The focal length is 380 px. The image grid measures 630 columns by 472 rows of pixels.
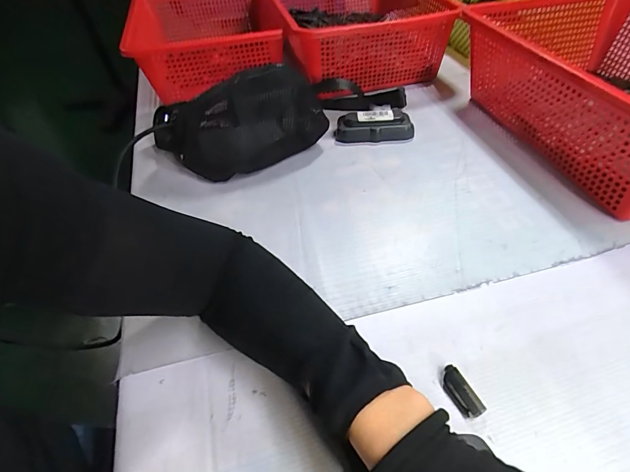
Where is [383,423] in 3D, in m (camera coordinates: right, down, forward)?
(0.038, 0.104, 0.209)

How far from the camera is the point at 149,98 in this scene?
0.661 m

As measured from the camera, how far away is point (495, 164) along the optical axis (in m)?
0.488

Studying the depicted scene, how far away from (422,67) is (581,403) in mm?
560

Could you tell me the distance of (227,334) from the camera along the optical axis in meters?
0.307

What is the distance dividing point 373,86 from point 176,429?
55.4 cm

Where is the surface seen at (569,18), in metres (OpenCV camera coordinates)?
(0.427, -0.365, 0.601)

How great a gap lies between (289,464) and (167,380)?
0.391 feet

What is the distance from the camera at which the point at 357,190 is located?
46.1cm

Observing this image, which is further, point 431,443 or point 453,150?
point 453,150

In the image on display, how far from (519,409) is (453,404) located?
49 mm

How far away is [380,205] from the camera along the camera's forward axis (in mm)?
439

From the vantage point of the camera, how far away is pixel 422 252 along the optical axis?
37.7cm

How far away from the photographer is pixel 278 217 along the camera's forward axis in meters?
0.433

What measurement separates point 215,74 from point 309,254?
1.244ft

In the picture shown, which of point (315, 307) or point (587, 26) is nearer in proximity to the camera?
point (315, 307)

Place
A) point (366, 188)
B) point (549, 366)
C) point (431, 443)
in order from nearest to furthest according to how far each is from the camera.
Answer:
point (431, 443)
point (549, 366)
point (366, 188)

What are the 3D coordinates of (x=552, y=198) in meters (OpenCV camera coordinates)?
(0.278, -0.044, 0.420)

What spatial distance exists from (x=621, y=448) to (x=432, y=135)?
423mm

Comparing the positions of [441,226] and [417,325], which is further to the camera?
[441,226]

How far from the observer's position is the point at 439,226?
0.405 m

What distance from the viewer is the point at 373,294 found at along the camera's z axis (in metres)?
0.349

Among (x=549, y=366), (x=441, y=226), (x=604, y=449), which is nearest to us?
(x=604, y=449)
